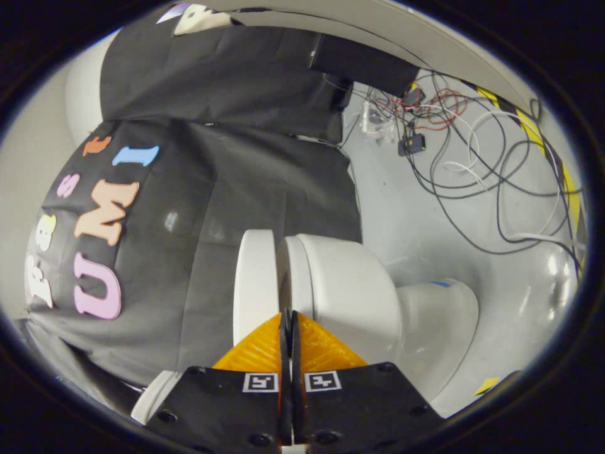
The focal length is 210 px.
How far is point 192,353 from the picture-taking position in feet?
1.70

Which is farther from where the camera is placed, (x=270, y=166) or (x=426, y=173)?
(x=270, y=166)

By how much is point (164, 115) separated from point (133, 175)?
1.807 feet

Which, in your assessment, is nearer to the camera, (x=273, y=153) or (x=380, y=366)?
(x=380, y=366)

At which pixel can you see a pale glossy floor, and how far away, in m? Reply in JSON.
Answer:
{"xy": [418, 214], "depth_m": 0.505}

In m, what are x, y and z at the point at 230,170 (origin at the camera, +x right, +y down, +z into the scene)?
(-0.347, -0.319, 0.928)

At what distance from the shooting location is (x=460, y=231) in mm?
328

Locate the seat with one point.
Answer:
[295,271]

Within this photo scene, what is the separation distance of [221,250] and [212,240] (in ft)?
0.19

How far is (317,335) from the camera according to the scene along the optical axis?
0.346 feet

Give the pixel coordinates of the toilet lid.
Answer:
(255, 284)

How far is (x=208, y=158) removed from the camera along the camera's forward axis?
3.072ft

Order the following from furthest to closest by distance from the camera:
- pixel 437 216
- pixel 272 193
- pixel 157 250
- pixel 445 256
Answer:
pixel 272 193, pixel 157 250, pixel 437 216, pixel 445 256

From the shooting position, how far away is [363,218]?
0.87 metres

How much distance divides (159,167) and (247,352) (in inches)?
42.47

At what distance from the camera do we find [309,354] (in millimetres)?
85

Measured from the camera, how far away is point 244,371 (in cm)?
6.7

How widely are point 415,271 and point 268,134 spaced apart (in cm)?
103.3

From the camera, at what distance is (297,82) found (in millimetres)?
894

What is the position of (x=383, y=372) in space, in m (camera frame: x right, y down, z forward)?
(0.035, 0.067, 0.059)
